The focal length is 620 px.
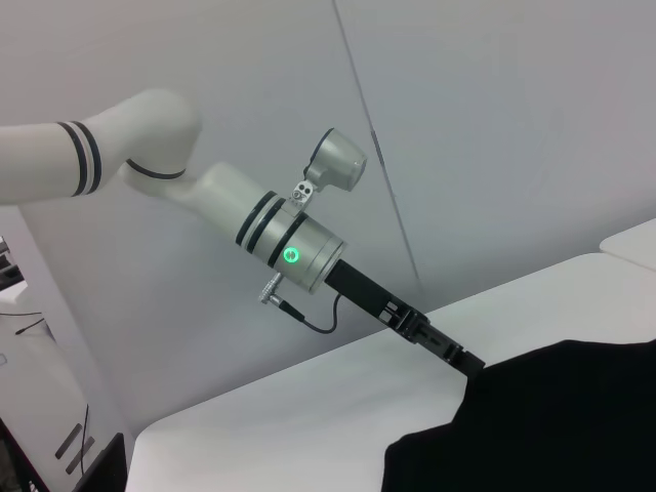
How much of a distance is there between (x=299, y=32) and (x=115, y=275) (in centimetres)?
34.4

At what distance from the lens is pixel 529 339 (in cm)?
61.1

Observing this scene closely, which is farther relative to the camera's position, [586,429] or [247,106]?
[247,106]

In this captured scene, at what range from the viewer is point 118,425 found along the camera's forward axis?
76.9 cm

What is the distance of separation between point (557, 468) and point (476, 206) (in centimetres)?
40.3

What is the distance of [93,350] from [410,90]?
0.48 metres

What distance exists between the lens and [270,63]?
0.69 meters

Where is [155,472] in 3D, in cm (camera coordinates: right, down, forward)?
(-17.5, 21.9, 61.1)

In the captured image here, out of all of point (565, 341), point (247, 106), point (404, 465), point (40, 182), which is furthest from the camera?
point (247, 106)

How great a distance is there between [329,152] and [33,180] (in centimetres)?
22.6

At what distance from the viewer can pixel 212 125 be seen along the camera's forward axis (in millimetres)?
696

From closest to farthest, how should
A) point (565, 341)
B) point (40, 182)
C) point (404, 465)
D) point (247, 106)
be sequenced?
point (40, 182) < point (404, 465) < point (565, 341) < point (247, 106)

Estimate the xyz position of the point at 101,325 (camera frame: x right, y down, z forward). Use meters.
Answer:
(-0.271, 0.091, 0.729)

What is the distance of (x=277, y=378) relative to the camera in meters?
0.72

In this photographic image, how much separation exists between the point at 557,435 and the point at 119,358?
504 millimetres

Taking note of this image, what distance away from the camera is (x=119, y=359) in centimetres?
74.3

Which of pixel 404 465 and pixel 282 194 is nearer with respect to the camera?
pixel 404 465

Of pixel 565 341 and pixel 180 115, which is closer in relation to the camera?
pixel 180 115

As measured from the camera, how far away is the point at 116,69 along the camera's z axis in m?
0.66

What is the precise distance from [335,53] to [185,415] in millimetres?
442

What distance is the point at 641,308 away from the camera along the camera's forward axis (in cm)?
60.0

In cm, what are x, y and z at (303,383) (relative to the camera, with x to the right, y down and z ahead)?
(-3.3, 15.0, 68.3)

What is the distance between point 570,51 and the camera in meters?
0.74
